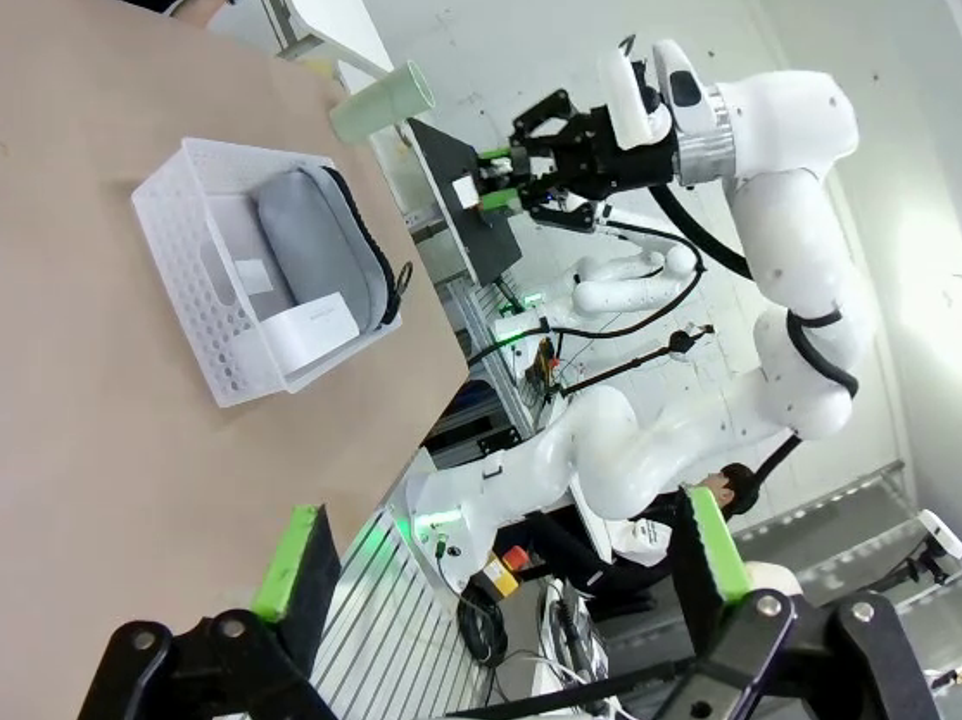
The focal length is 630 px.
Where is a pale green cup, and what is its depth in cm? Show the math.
Pixel: (399, 95)
Edge pixels: (333, 128), (426, 82)
Size in the image = √((426 - 333)² + (128 - 82)²) = 104 px
Physical size ≈ 16.9 cm
Distance = focal length × physical size / size in the image = 630 × 16.9 / 104 = 102.4 cm
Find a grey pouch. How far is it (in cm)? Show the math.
Pixel: (327, 254)
Edge pixels: (273, 179), (385, 324)
Size in the image = √((385 - 273)² + (324 - 179)²) = 183 px
Physical size ≈ 19.5 cm
Distance = focal length × physical size / size in the image = 630 × 19.5 / 183 = 67.1 cm
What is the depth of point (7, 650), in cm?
22.7
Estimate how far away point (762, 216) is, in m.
0.50
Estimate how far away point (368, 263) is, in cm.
64.4
